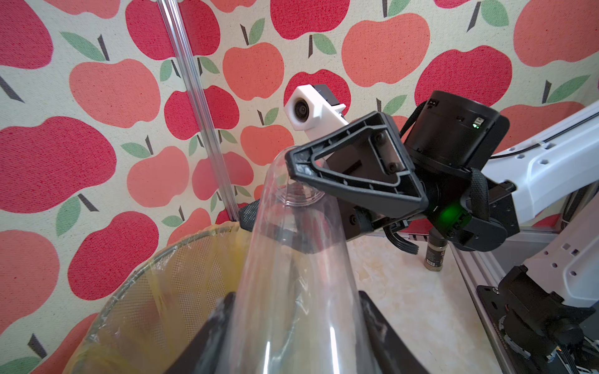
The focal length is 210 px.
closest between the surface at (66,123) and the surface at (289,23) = surface at (66,123)
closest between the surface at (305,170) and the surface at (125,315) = surface at (305,170)
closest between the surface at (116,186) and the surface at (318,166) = surface at (318,166)
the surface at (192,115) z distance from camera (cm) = 66.9
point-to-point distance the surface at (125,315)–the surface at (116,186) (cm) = 31.8
